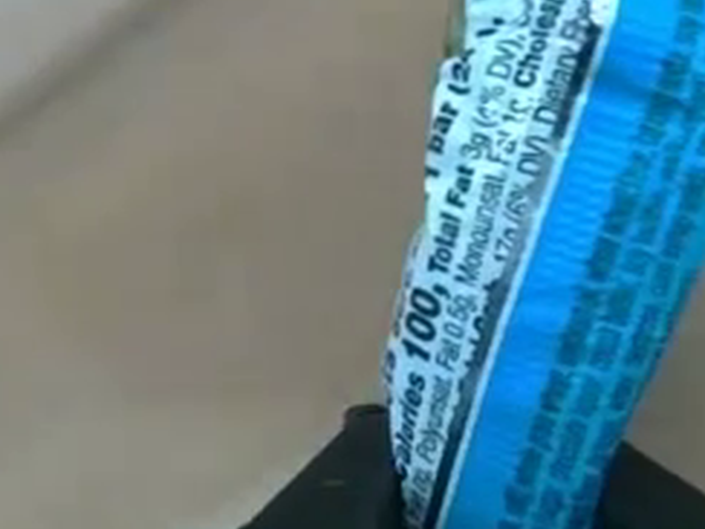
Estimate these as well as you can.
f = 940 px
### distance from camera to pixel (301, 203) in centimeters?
11.2 centimeters

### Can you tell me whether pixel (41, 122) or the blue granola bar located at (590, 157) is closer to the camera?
The blue granola bar located at (590, 157)

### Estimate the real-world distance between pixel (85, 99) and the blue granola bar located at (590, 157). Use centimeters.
6.7 centimeters

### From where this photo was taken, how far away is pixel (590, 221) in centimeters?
7.2 centimeters

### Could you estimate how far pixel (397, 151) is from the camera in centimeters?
10.9 centimeters

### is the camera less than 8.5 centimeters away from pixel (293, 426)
No

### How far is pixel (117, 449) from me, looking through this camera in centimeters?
12.6 centimeters

